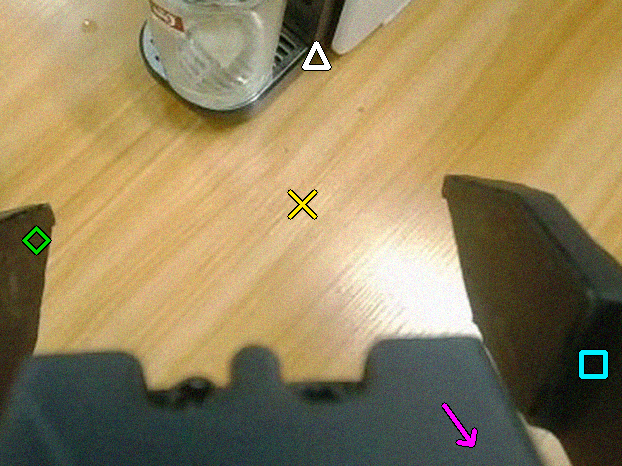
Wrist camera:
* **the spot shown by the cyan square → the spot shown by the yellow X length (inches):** 9.0
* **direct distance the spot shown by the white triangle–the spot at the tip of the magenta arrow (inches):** 12.0
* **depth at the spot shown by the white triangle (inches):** 12.8
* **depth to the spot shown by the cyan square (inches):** 3.2
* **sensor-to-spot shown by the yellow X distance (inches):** 11.9
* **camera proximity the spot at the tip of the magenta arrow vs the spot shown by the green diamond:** spot at the tip of the magenta arrow
